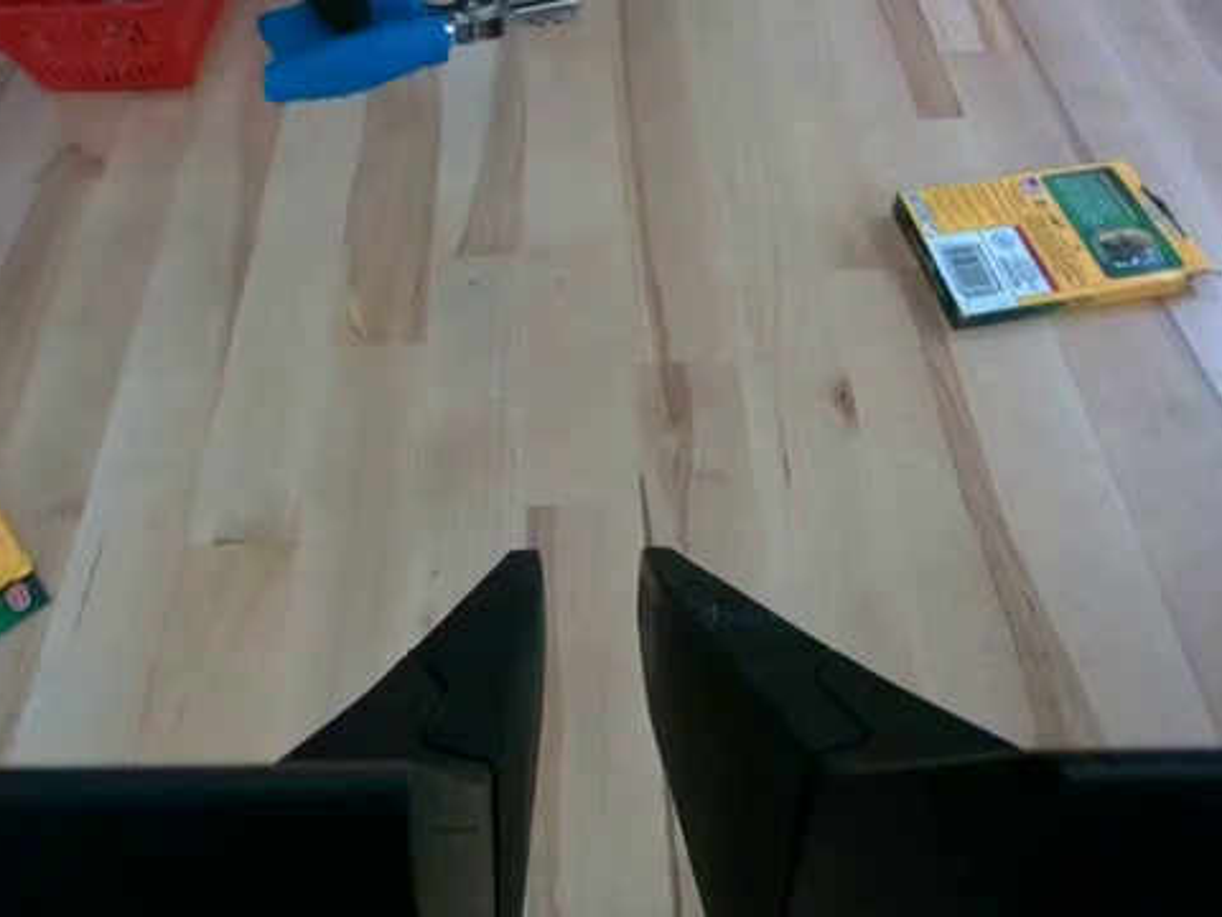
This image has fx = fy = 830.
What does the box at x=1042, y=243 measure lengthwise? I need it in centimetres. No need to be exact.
close to 11 centimetres
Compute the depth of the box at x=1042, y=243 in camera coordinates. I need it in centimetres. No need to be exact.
Roughly 36 centimetres.
